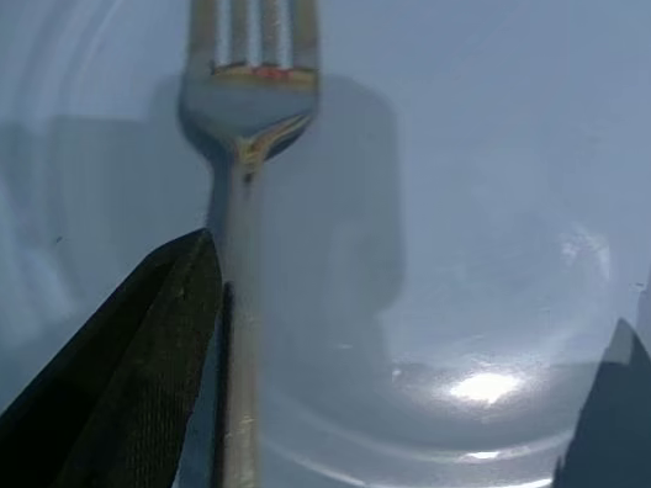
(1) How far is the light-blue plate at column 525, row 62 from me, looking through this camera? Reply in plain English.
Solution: The light-blue plate at column 525, row 62 sits 17.4 cm from the camera.
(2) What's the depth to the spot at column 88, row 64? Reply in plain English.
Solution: The spot at column 88, row 64 appears at a camera distance of 16.0 cm.
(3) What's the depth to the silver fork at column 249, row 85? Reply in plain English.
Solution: The z-distance from the camera to the silver fork at column 249, row 85 is 16.5 cm.
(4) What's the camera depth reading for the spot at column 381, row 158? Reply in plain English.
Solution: From the lens, the spot at column 381, row 158 is about 16.5 cm away.
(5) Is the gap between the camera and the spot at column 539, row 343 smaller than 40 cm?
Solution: yes
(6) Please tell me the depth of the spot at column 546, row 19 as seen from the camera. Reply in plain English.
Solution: From the lens, the spot at column 546, row 19 is about 17.9 cm away.
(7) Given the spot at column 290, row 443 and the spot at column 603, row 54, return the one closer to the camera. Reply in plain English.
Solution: Of the two, the spot at column 290, row 443 and the spot at column 603, row 54, the one nearest the camera is the spot at column 290, row 443.
